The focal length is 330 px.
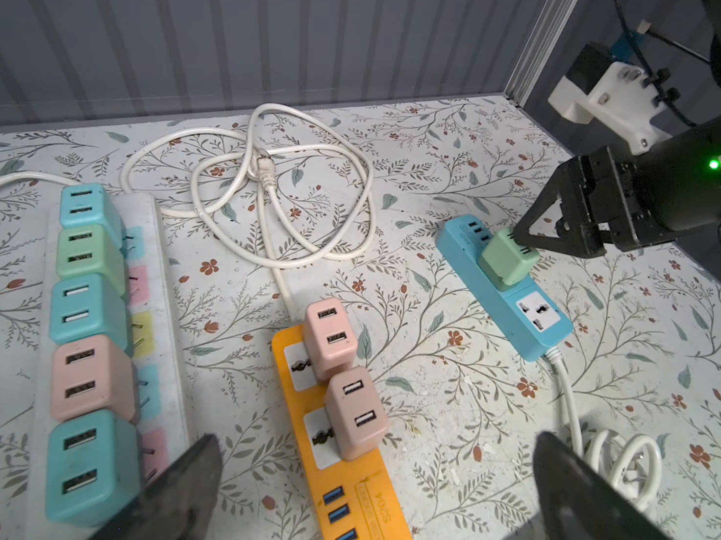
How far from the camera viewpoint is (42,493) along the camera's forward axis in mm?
188

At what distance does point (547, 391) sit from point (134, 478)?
0.316m

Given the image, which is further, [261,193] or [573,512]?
[261,193]

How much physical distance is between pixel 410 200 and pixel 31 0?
44.1 cm

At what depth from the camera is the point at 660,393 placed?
0.318 m

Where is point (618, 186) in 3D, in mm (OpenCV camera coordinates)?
(169, -51, 207)

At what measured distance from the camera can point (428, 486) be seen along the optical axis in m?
0.243

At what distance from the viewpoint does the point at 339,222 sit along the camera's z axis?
1.253 ft

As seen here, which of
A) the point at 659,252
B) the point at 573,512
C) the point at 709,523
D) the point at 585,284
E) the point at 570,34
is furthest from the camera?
the point at 570,34

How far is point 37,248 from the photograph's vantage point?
0.305m

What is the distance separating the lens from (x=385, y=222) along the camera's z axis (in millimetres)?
394

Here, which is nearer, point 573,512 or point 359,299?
point 573,512

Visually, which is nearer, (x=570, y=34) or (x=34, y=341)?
(x=34, y=341)

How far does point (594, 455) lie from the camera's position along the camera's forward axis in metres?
0.259

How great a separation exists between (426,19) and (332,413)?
22.92 inches

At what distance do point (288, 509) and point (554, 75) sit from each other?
0.778 meters

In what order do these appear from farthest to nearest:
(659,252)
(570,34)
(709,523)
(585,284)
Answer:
1. (570,34)
2. (659,252)
3. (585,284)
4. (709,523)

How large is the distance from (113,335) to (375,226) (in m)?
0.260

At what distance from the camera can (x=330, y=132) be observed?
47.3cm

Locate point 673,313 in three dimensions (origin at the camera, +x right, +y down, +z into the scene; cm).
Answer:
(38.1, 5.0, 38.4)

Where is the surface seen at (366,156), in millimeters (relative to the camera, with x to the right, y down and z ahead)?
(10, -142, 440)

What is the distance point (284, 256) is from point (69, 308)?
0.173m

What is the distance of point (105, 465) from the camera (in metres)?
0.162
